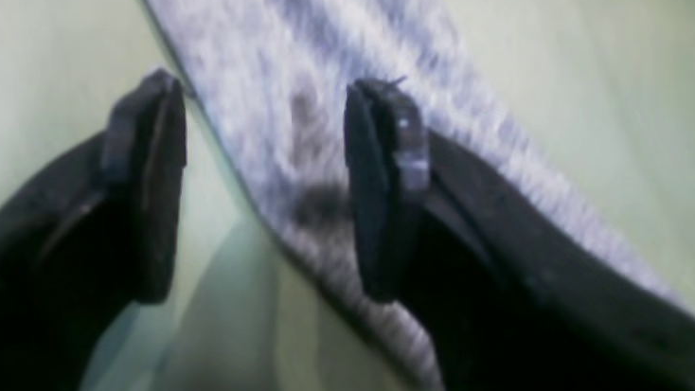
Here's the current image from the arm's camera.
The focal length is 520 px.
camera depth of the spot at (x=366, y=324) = 14.0 centimeters
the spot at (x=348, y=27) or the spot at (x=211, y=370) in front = the spot at (x=211, y=370)
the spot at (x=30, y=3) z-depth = 12.1 centimeters
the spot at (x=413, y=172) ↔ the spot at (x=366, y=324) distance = 7.0 centimeters
